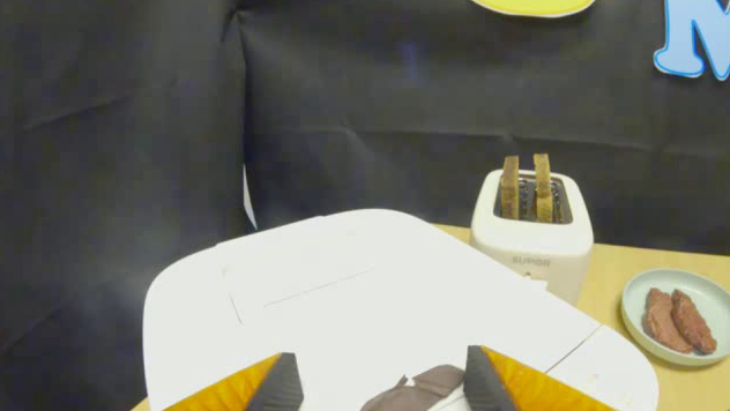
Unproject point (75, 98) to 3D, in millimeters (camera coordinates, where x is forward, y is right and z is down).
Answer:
(527, -568, -235)

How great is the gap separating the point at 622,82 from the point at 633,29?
128 millimetres

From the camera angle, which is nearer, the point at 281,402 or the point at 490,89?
the point at 281,402

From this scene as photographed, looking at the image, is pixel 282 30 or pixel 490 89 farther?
pixel 282 30

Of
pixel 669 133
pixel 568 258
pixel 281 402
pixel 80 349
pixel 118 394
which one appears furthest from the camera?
pixel 118 394

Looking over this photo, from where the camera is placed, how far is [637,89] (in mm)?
522

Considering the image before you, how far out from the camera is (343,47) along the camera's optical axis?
72.9 centimetres

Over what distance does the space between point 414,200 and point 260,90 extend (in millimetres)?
489

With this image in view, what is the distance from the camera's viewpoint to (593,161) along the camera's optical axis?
0.614m

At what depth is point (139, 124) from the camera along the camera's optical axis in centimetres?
67.4

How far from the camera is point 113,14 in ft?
1.751

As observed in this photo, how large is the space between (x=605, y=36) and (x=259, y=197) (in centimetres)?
94.4

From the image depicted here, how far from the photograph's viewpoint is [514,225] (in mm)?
373

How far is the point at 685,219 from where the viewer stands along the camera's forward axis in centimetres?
55.1

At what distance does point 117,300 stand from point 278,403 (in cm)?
79.9

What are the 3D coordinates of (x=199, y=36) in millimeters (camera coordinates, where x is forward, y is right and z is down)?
(739, -404, -462)

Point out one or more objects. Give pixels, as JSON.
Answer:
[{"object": "white rice cooker", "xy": [374, 324]}, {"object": "pale green plate", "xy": [728, 324]}, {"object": "dark oval button", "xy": [411, 397]}]

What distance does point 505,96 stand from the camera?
0.642 metres
